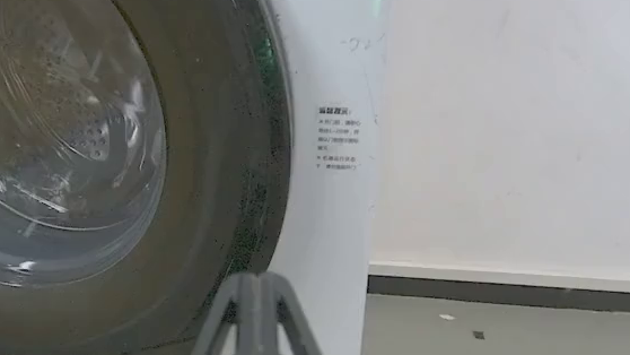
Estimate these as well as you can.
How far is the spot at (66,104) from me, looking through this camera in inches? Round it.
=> about 18 inches
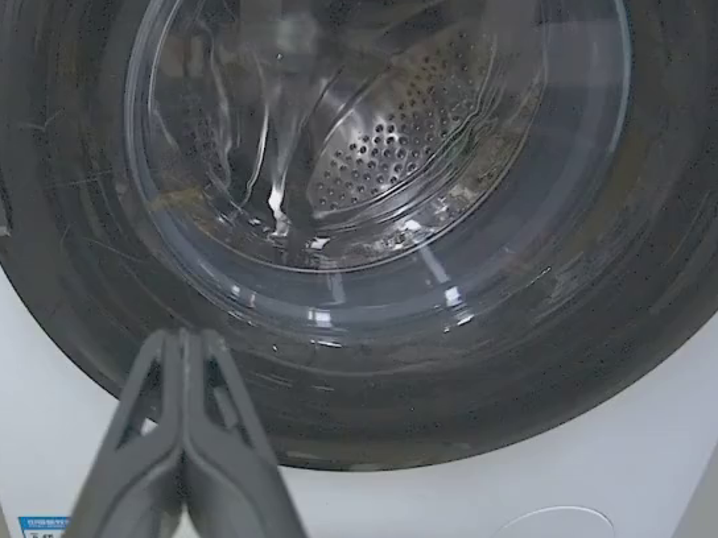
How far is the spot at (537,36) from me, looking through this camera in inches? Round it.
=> about 17 inches
